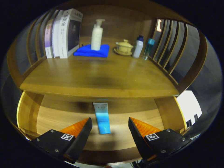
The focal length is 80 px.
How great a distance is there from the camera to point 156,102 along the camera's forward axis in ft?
0.917

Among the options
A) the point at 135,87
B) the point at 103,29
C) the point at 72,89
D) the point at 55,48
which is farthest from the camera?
the point at 103,29

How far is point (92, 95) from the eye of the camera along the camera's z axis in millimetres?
139

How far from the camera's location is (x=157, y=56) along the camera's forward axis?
323 millimetres

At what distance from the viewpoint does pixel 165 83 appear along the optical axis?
0.217 m

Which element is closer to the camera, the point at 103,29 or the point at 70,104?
the point at 70,104

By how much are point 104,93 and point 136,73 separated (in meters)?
0.132

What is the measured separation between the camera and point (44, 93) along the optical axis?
0.120m

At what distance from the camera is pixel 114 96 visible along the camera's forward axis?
0.482ft

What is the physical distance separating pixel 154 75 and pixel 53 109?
37.6 centimetres

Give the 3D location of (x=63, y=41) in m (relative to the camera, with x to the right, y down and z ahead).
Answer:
(-0.162, -0.170, 0.184)

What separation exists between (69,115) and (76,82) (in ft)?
0.423

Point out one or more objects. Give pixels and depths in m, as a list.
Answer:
- worktop (98,79): 0.176 m

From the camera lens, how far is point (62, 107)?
20.2cm

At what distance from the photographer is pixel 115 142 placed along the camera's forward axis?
15.1 cm

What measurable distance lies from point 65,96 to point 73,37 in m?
0.279

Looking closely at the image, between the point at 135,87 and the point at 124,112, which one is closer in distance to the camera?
the point at 135,87

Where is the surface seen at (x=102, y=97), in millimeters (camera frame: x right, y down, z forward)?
(-18, 29, 141)
